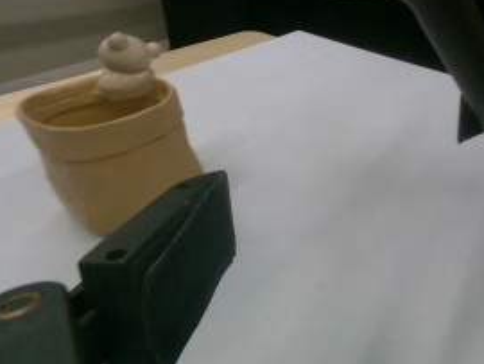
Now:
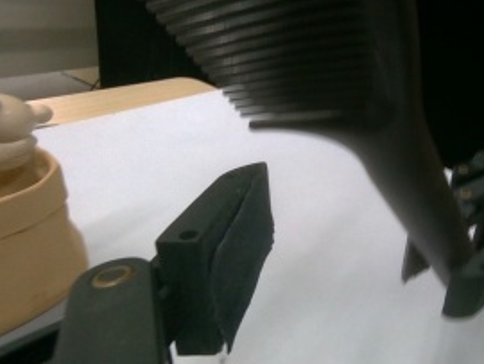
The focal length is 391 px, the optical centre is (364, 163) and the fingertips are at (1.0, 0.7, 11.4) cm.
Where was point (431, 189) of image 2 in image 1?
[467, 30]
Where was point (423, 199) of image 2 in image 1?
[462, 39]
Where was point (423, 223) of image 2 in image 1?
[468, 70]
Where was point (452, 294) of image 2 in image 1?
out of view
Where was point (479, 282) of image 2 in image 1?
out of view
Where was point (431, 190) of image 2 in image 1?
[467, 31]
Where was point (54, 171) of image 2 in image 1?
[172, 94]
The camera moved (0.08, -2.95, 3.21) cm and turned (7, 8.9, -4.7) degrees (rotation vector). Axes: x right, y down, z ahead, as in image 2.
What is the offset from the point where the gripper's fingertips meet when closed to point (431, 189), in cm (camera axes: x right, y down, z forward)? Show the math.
Match in image 1: (467, 30)
Lens distortion: small
Without the rotation = (467, 30) rotated by (-7, -8.9, 4.7) degrees = (410, 90)
Shift in y = 90 - 189 = -99 px
Pixels from centre = 90 - 163 = -73 px
Depth = (focal length * move down - pixels from centre * move ahead) / shift = (391 * (-2.95) - (-73) * 3.21) / (-99) = (-1153.45 - (-234.33)) / (-99) = -919.12 / (-99) = 9.3 cm
Right of the camera = (x - centre x) * depth / focal length = (431 - 364) * 9.3 / 391 = 1.6 cm
Down from the camera = (y - centre y) * depth / focal length = (189 - 163) * 9.3 / 391 = 0.6 cm
From the fingertips = (right, down, depth) - fingertips = (1.6, 0.6, 9.3) - (1.0, 0.7, 11.4) = (0.6, -0.1, -2.1) cm
Between the fingers? yes
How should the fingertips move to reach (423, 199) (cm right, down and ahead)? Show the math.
Match in image 1: (462, 39)
Lens distortion: small
Without the rotation = (462, 39) rotated by (-7, -8.9, 4.7) degrees = (405, 98)
Shift in y = 98 - 199 = -101 px
Pixels from centre = 98 - 163 = -65 px
Depth = (focal length * move down - pixels from centre * move ahead) / shift = (391 * (-2.95) - (-65) * 3.21) / (-101) = (-1153.45 - (-208.65)) / (-101) = -944.8 / (-101) = 9.4 cm
Right of the camera = (x - centre x) * depth / focal length = (423 - 364) * 9.4 / 391 = 1.4 cm
Down from the camera = (y - centre y) * depth / focal length = (199 - 163) * 9.4 / 391 = 0.9 cm
From the fingertips = (right, down, depth) - fingertips = (1.4, 0.9, 9.4) - (1.0, 0.7, 11.4) = (0.4, 0.2, -2.0) cm
Between the fingers? yes
